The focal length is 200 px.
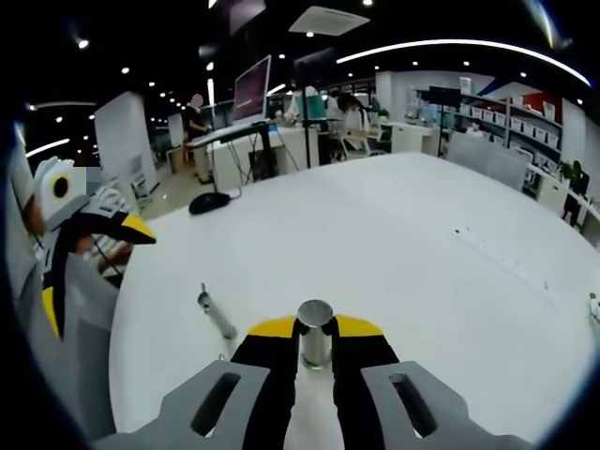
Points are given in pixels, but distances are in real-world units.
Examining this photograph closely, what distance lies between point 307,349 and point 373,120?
378.8 centimetres

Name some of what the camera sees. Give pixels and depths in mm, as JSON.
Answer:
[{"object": "pin", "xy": [316, 346], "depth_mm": 110}]

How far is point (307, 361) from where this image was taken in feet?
0.424

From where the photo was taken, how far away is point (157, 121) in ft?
10.954

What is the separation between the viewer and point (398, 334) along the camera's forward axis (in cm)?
16.2

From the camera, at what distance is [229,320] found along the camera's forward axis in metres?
0.191

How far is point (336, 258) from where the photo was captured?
0.267m

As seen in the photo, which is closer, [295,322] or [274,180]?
[295,322]

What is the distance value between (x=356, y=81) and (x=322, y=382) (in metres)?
6.495

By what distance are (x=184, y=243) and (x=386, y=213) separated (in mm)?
393

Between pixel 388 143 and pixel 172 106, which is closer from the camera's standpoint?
pixel 388 143

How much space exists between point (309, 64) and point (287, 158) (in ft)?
3.442

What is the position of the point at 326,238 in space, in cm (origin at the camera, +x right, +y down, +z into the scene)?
(2.6, 1.5, 30.8)

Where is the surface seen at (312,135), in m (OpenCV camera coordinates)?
(0.027, -1.005, 1.976)

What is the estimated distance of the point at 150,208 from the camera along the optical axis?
8.503 feet

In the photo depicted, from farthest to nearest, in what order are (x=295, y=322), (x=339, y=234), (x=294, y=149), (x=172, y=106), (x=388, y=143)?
(x=172, y=106) > (x=388, y=143) > (x=294, y=149) > (x=339, y=234) > (x=295, y=322)

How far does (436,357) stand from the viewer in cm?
13.0

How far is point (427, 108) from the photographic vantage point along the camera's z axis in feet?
11.043
